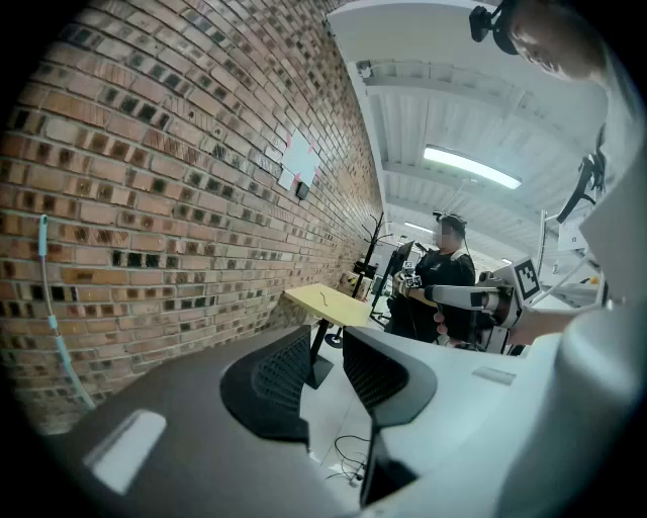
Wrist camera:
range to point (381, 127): 166.4 cm.
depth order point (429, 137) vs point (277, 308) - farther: Point (429, 137).
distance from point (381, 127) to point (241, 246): 228.5 cm.
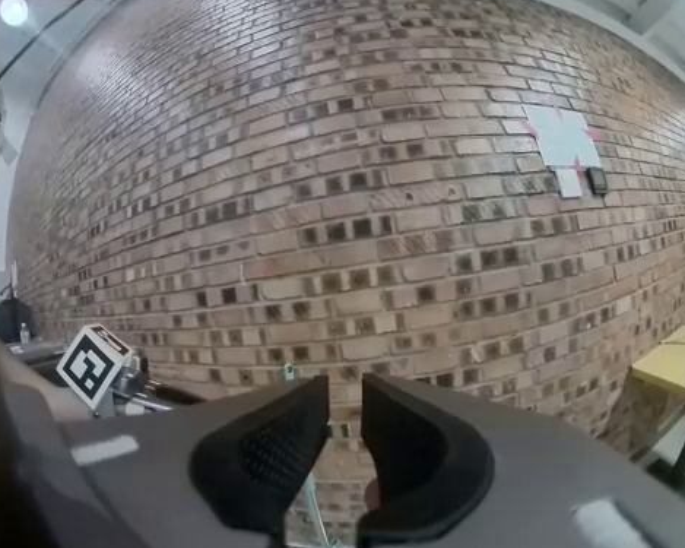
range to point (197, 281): 60.1 cm.
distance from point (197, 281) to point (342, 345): 47.0 cm.
